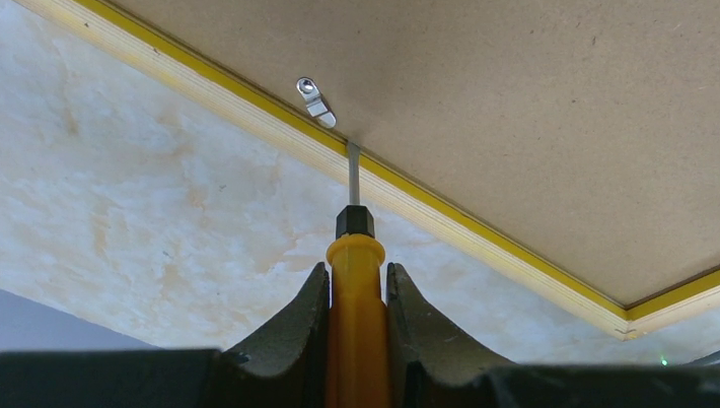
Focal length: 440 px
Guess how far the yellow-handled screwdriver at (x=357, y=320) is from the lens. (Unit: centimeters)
11.3 centimeters
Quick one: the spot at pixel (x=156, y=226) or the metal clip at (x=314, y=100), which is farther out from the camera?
The spot at pixel (x=156, y=226)
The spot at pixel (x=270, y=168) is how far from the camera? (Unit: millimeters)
225 millimeters
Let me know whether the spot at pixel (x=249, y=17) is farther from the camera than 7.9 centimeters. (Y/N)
Y
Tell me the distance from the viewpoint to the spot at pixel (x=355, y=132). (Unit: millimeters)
191 millimeters
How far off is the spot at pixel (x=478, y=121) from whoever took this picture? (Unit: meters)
0.175 meters
